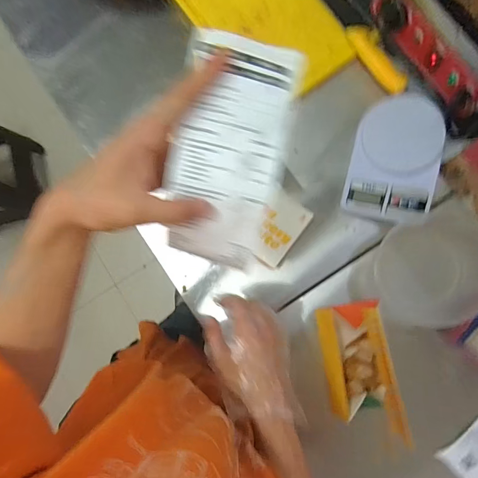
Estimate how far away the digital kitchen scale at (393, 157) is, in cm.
55.4
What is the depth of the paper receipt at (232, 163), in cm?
27.7
